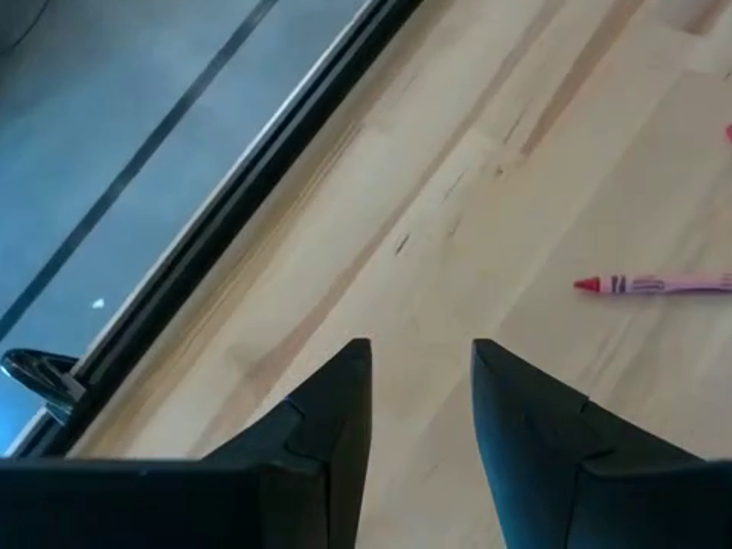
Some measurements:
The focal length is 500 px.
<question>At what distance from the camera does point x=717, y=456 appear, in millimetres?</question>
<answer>About 211 millimetres.</answer>
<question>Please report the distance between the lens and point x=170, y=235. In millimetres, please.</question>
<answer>1581 millimetres from the camera.</answer>
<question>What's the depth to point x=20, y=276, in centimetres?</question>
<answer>That's 176.5 centimetres.</answer>
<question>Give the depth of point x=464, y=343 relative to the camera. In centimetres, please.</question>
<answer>I'd estimate 26.8 centimetres.</answer>
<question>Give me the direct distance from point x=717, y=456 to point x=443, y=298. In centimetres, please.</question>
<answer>Roughly 14.8 centimetres in a straight line.</answer>
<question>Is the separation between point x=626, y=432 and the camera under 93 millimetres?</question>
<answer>Yes</answer>
